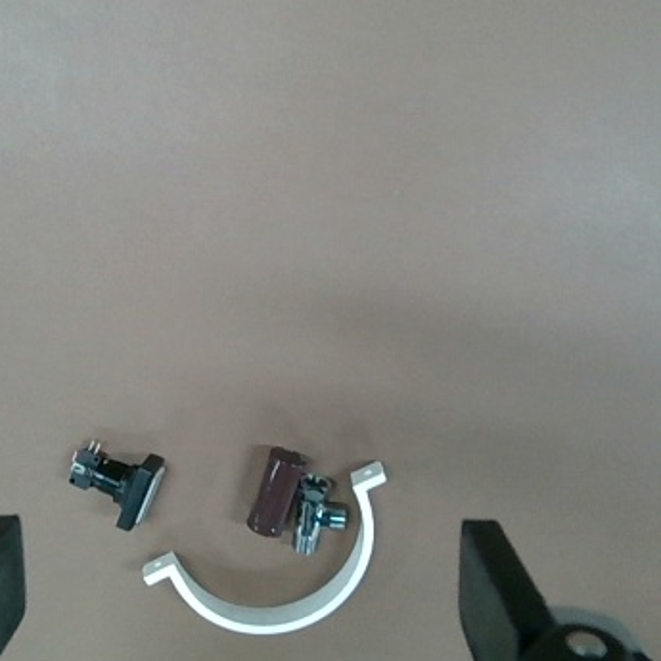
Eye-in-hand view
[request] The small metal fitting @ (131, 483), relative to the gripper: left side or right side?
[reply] left
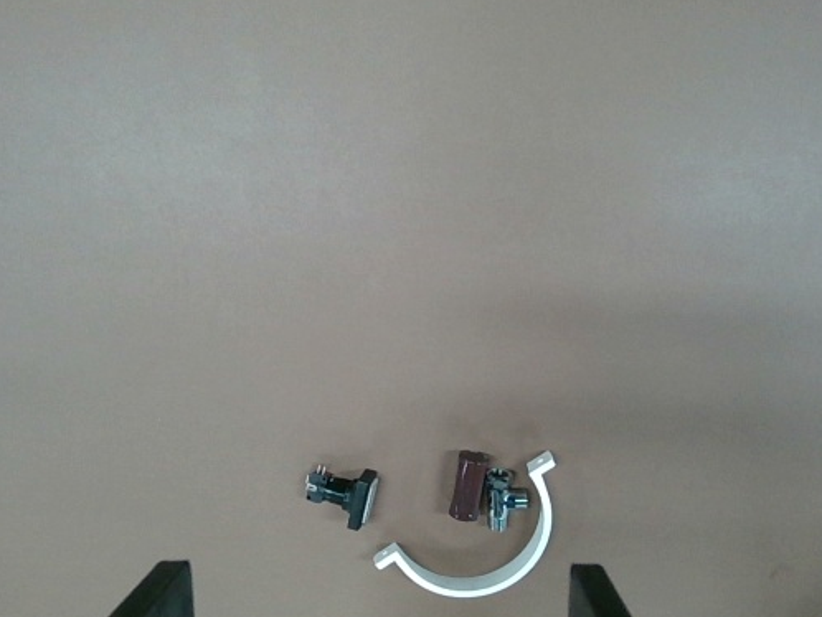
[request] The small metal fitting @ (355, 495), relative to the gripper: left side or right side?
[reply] left
